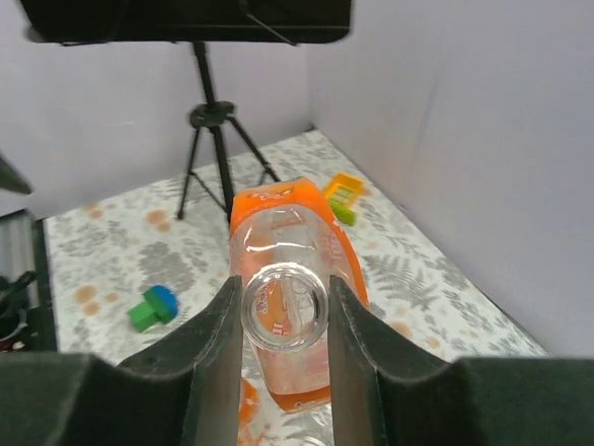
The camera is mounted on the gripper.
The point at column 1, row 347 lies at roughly 66cm from the camera.
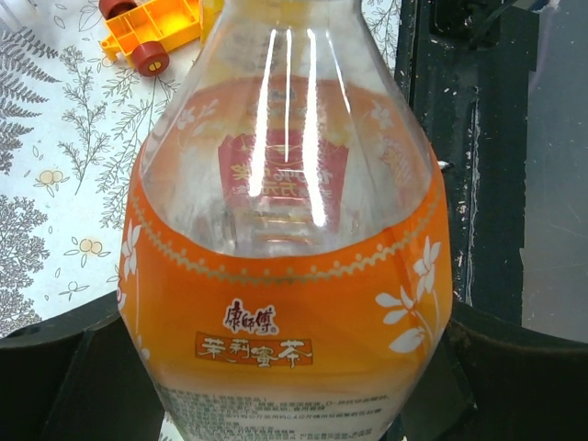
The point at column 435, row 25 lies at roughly 34cm from the camera.
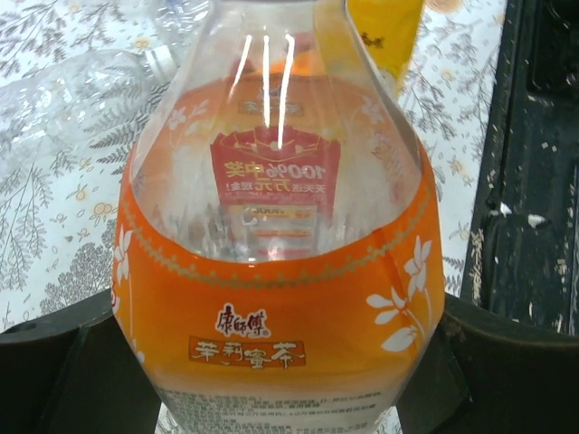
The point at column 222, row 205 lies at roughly 7cm from the camera.
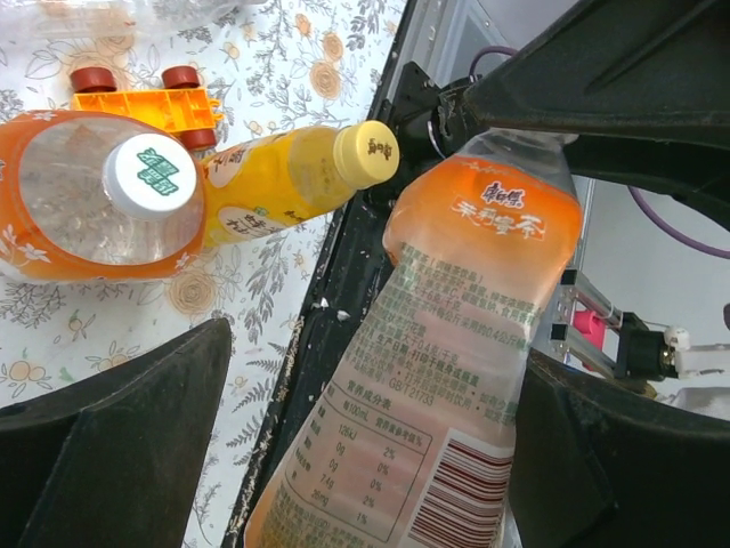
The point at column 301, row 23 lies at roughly 45cm from the camera.
